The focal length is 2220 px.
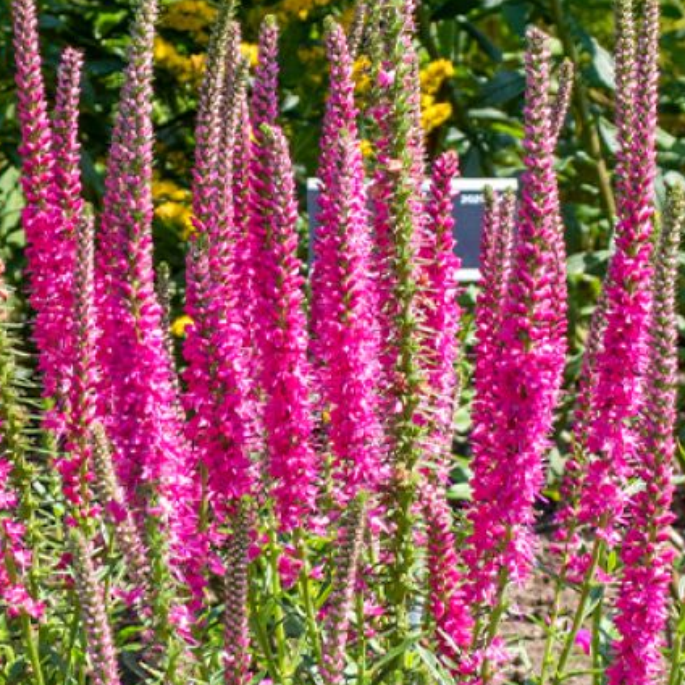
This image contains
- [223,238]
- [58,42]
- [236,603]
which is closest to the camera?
[236,603]

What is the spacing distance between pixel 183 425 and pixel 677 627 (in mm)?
670

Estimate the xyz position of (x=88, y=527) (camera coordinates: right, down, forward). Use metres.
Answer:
(-0.31, 0.23, 2.72)

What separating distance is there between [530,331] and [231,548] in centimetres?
48

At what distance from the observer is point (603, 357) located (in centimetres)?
249

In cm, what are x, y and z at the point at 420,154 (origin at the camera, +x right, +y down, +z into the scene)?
(8, -20, 241)

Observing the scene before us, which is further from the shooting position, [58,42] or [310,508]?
[58,42]

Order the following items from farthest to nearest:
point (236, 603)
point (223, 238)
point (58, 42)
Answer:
point (58, 42)
point (223, 238)
point (236, 603)

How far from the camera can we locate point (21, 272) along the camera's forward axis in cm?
559

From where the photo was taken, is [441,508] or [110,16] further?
[110,16]

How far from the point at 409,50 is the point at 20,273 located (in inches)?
128

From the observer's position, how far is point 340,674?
2.36m

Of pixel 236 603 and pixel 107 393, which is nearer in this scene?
pixel 236 603

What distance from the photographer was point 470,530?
2.57 m

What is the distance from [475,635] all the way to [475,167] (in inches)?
128

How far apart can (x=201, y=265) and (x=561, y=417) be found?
2.68 metres

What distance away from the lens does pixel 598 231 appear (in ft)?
19.9

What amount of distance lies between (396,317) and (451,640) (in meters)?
0.40

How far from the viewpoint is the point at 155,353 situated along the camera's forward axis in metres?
2.59

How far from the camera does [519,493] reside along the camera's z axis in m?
2.49

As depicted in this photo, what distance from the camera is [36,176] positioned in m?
2.73

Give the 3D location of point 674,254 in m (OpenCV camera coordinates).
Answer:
(0.37, -0.10, 2.46)

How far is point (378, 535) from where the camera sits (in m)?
2.54
